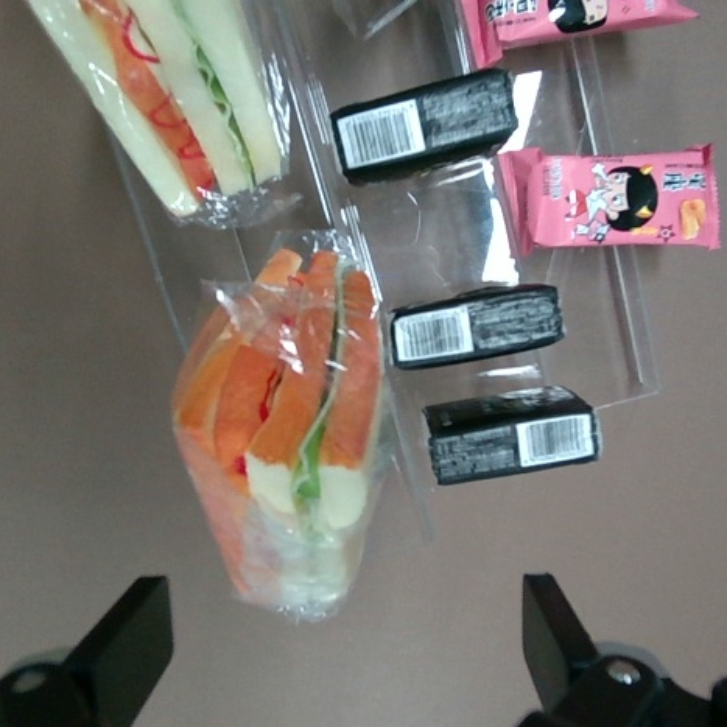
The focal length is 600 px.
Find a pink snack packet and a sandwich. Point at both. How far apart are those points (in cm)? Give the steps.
Pink snack packet: pixel (651, 198), depth ≈ 31.7 cm
Sandwich: pixel (170, 69), depth ≈ 18.4 cm
Offset in the image plane ≈ 20.7 cm
Depth offset = 31.7 - 18.4 = 13.3 cm
Straight-line distance = sqrt(offset in the image plane^2 + depth offset^2) = sqrt(20.7^2 + 13.3^2) = 24.6 cm
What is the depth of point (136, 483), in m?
0.406
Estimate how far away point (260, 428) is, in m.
0.153
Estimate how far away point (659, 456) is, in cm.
41.6
